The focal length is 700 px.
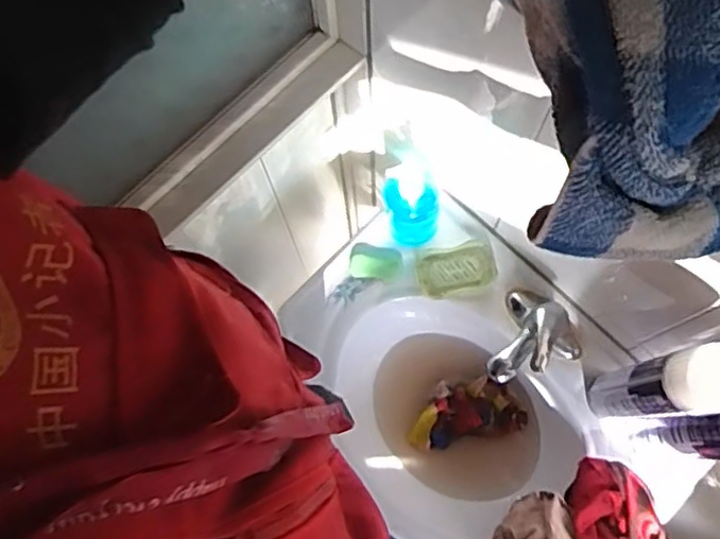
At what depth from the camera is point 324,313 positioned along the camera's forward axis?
98.7 cm

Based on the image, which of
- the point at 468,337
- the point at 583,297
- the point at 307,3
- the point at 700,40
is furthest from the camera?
the point at 468,337

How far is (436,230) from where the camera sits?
0.98 meters

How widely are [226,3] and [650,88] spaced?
513mm

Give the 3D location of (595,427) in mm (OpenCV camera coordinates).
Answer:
(312, 209, 921)

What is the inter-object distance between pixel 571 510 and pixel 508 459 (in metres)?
0.13

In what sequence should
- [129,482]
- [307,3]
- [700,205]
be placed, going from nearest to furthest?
[129,482] → [700,205] → [307,3]

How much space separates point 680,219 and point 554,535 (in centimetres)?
59.9

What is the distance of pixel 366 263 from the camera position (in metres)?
0.98

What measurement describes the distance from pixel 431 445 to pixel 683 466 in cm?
33.0

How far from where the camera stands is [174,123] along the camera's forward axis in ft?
2.63

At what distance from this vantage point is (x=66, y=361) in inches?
9.65

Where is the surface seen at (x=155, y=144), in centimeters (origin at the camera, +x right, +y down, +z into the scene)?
(-23.2, -14.2, 79.9)

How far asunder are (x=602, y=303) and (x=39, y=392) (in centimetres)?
79.0

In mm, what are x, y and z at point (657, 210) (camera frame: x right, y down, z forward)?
(153, -30, 356)

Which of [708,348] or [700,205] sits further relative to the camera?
[708,348]

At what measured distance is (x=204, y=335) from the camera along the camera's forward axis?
30.2 cm

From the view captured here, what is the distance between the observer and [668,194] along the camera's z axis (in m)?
0.34

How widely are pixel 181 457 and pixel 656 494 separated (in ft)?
2.68

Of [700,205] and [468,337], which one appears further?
[468,337]

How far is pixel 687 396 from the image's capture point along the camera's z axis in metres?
0.63

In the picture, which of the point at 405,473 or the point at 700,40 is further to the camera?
the point at 405,473

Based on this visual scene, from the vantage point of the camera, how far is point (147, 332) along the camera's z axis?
0.28 meters
